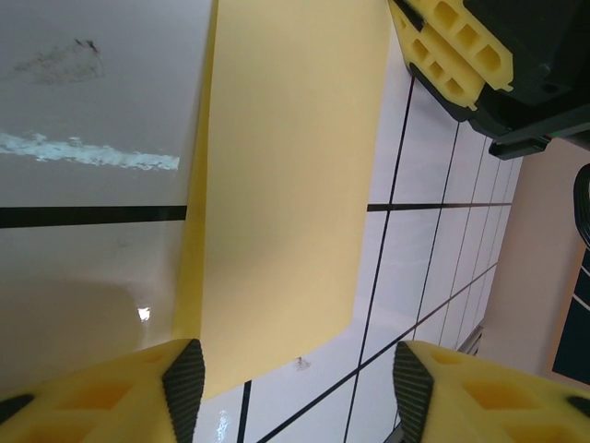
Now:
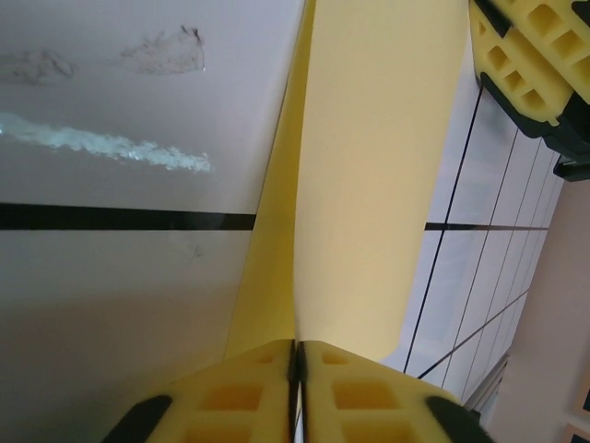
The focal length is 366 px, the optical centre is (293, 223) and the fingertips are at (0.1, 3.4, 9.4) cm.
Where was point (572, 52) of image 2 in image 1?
[473, 43]
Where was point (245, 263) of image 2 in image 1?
[179, 250]
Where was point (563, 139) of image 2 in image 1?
[483, 122]
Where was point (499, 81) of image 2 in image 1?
[425, 70]
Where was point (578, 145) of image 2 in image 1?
[495, 127]
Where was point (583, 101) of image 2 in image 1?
[491, 88]
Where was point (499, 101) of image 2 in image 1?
[428, 89]
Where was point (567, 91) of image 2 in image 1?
[479, 78]
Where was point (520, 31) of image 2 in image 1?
[431, 26]
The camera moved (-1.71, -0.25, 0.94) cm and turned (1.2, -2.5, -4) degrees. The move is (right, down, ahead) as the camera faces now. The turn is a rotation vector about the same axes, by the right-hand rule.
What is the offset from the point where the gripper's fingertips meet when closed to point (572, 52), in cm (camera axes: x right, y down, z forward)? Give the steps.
Same point in image 1: (473, 43)
Lens distortion: small
Without the rotation = (473, 43) rotated by (-1.2, 2.5, 4) degrees = (504, 62)
Shift in x = 504 - 572 = -68 px
Pixels from centre = 504 - 293 = 211 px
Depth = (focal length · move right - pixels from centre · move ahead) / shift = (366 · (-1.71) - 211 · 0.94) / (-68) = (-625.86 - 198.34) / (-68) = -824.2 / (-68) = 12.1 cm
Right of the camera = (x - centre x) · depth / focal length = (572 - 293) · 12.1 / 366 = 9.2 cm
Down from the camera = (y - centre y) · depth / focal length = (52 - 223) · 12.1 / 366 = -5.7 cm
From the fingertips = (right, down, depth) - fingertips = (9.2, -5.7, 12.1) - (0.1, 3.4, 9.4) = (9.1, -9.1, 2.7) cm
Between the fingers? no
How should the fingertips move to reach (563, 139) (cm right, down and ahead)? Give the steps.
Same point in image 1: (483, 122)
Lens distortion: small
Without the rotation = (483, 122) rotated by (-1.2, 2.5, 4) degrees = (509, 142)
Shift in x = 509 - 563 = -54 px
Pixels from centre = 509 - 293 = 216 px
Depth = (focal length · move right - pixels from centre · move ahead) / shift = (366 · (-1.71) - 216 · 0.94) / (-54) = (-625.86 - 203.04) / (-54) = -828.9 / (-54) = 15.3 cm
Right of the camera ≈ 11.4 cm
Down from the camera ≈ -3.6 cm
From the fingertips = (right, down, depth) - fingertips = (11.4, -3.6, 15.3) - (0.1, 3.4, 9.4) = (11.3, -7.0, 5.9) cm
Between the fingers? no
